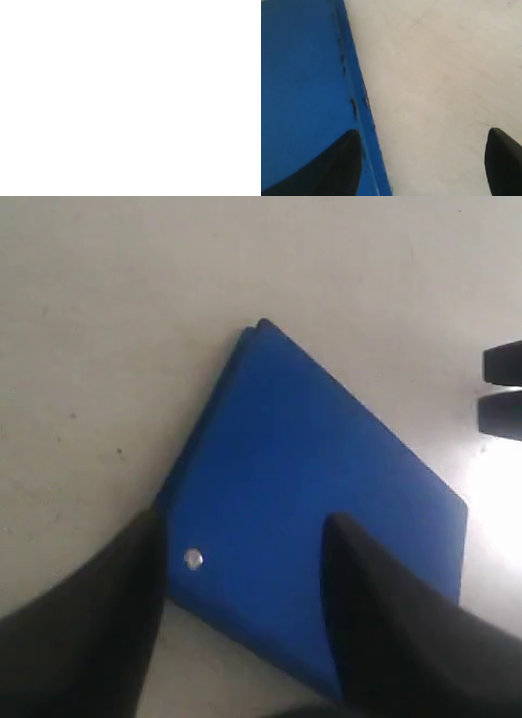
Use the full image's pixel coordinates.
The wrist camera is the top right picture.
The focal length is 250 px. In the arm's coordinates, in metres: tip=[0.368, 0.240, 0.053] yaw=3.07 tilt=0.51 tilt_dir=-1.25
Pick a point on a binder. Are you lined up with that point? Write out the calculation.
Binder: pixel (302, 79)
Going straight down, the gripper lands at: (438, 133)
Gap right in the image ≈ -0.100 m
Gap up in the image ≈ 0.037 m
Image right, in the arm's axes = (cos(yaw), sin(yaw)) = (cos(3.07), sin(3.07)) = (-0.997, 0.072)
Image up, in the arm's axes = (-sin(yaw), cos(yaw)) = (-0.072, -0.997)
Move = gap right × image right + gap up × image up = -0.100 × (-0.997, 0.072) + 0.037 × (-0.072, -0.997) = (0.097, -0.044) m
Goal = tip + move = (0.368, 0.240) + (0.097, -0.044) = (0.465, 0.196) m
Length of the move = √(0.097² + (-0.044)²) = 0.107 m
Lined up (within 0.02 m)? 0.107 ≥ 0.02, so no
